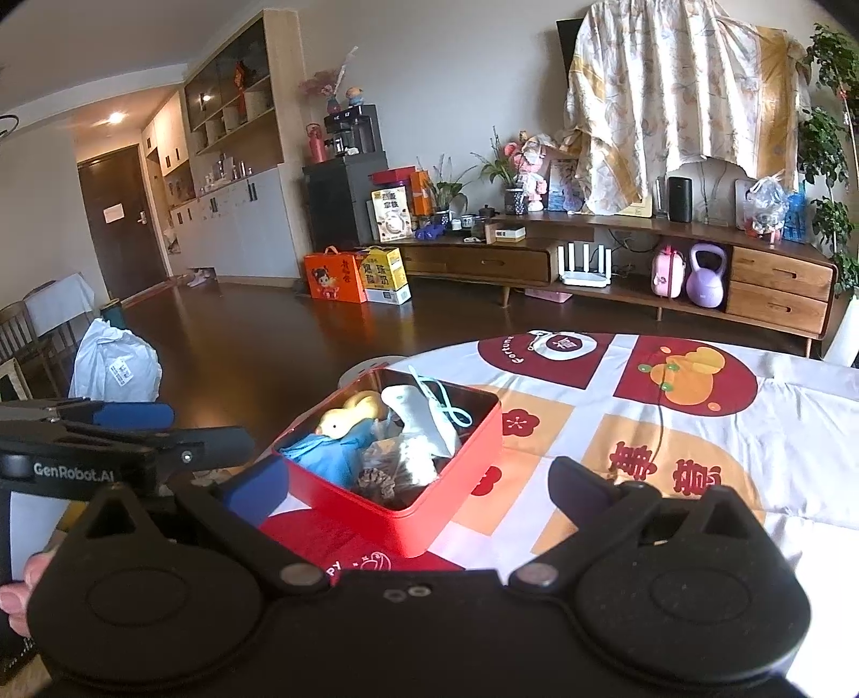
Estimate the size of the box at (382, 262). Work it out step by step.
Actual size ≈ 24.9 cm
Edge pixels: (381, 247), (384, 290)
Size in the image = √((384 − 381)² + (290 − 247)²) = 43 px
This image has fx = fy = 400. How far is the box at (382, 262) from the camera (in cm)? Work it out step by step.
Distance = focal length × actual size ÷ size in the image = 400 × 24.9 ÷ 43 = 231.6 cm
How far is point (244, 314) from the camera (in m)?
2.706
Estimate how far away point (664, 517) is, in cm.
7.3
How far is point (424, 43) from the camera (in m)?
1.797
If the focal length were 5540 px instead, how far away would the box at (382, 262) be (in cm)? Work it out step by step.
Distance = focal length × actual size ÷ size in the image = 5540 × 24.9 ÷ 43 = 3208.0 cm
